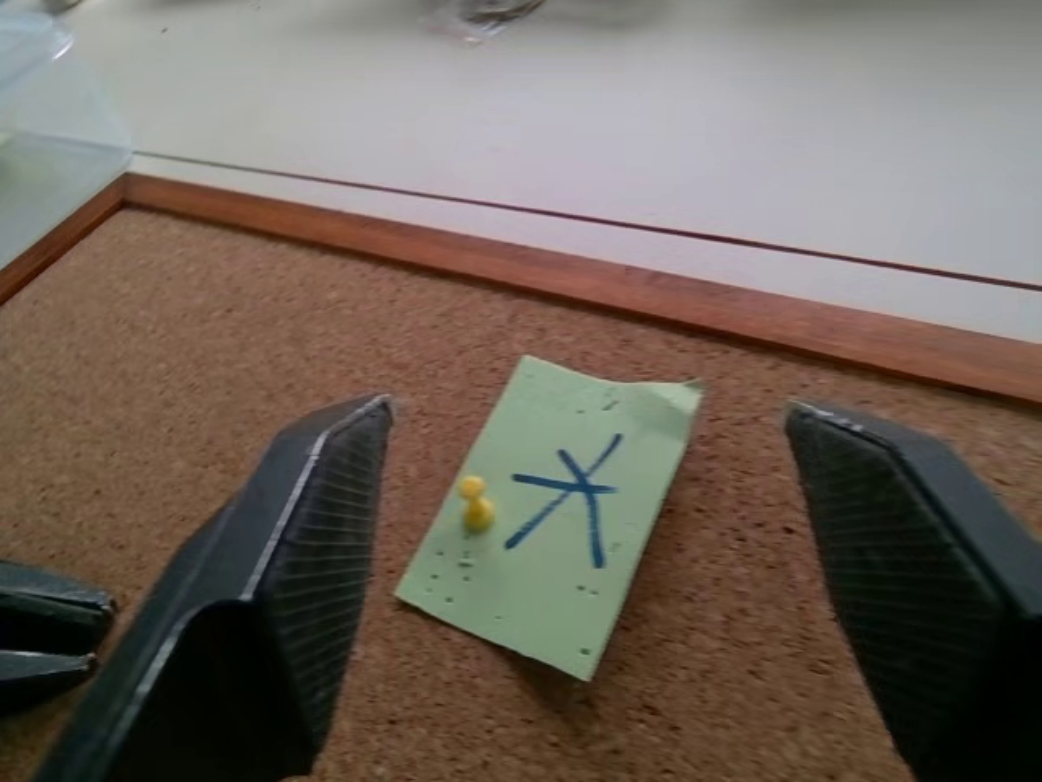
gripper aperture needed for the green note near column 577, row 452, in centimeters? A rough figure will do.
It's about 5 centimeters across.
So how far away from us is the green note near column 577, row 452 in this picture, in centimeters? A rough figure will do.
16 centimeters or so.
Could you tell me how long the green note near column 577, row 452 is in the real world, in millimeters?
I'd say 74 millimeters.
